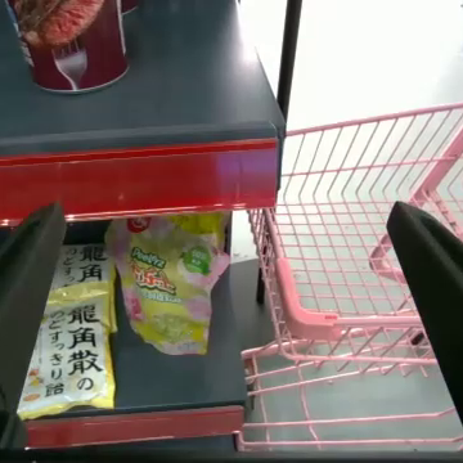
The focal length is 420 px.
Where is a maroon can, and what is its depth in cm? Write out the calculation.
Position in the image: (68, 30)
Endpoints: (22, 46), (124, 46)
Span in pixels = 124 - 22 = 102 px
True span ≈ 5.7 cm
Distance = focal length * true span / span in pixels = 420 * 5.7 / 102 = 23.5 cm
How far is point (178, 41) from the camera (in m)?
0.288
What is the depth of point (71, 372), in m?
0.509
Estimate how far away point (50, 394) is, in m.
0.490
